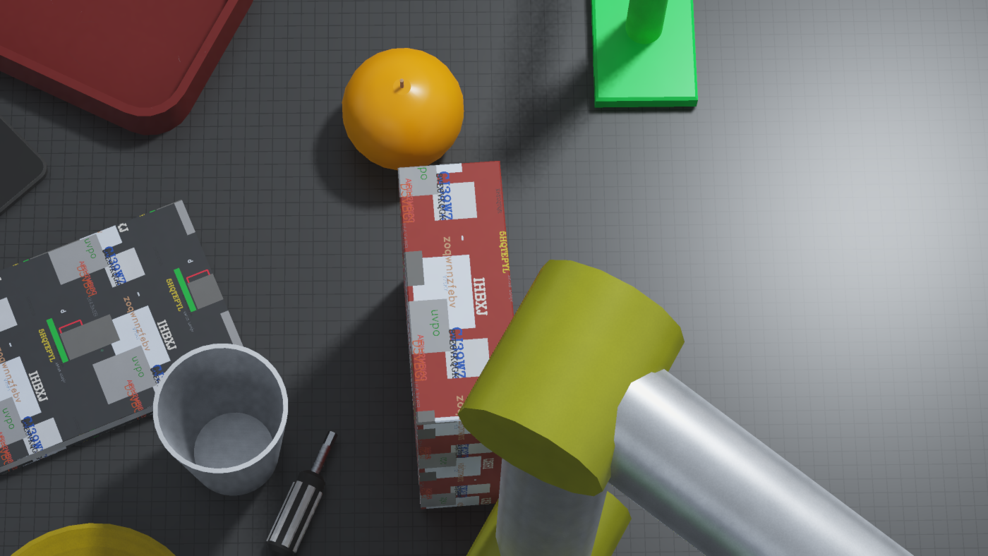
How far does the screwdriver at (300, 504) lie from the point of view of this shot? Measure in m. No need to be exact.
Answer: 1.6 m
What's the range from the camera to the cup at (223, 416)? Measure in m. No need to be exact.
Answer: 1.6 m
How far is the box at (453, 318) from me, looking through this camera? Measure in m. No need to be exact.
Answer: 1.5 m
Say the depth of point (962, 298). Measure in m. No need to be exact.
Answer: 1.7 m
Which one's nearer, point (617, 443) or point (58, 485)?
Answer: Point (617, 443)
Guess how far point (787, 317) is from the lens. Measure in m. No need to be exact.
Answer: 1.7 m
